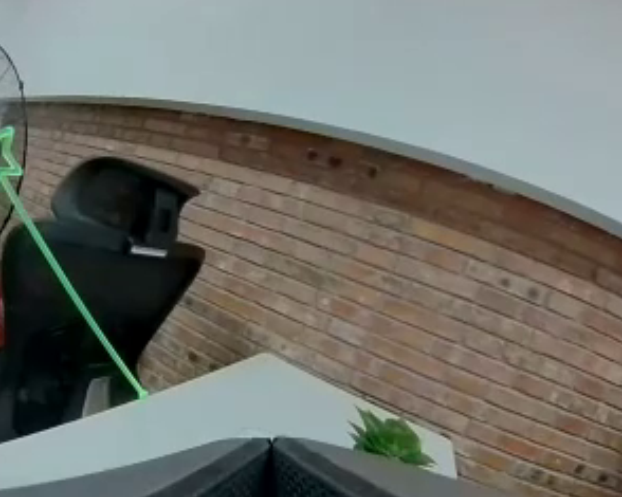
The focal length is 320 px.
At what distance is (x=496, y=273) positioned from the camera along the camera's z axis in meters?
0.818

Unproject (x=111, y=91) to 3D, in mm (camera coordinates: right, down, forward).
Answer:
(-799, -671, 1117)

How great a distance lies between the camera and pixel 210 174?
1.086 meters

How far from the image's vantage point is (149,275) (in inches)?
27.26

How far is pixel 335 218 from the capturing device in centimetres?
95.5

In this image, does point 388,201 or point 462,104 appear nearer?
point 462,104

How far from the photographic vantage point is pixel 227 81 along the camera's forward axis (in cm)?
95.2

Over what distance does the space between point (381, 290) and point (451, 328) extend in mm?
219

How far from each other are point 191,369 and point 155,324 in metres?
0.292

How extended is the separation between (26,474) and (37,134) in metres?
2.033

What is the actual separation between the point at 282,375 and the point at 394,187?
621 millimetres

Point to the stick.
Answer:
(68,284)

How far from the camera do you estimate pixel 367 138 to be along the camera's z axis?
853 mm

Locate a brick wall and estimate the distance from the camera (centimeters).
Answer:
(504,301), 80.4 centimeters

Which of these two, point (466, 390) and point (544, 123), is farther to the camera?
point (466, 390)

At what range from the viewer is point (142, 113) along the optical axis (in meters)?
1.210

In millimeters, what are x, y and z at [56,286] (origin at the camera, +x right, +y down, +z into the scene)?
(-484, 62, 494)

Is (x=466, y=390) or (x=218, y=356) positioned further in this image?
(x=218, y=356)

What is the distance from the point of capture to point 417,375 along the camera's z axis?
84.2 cm
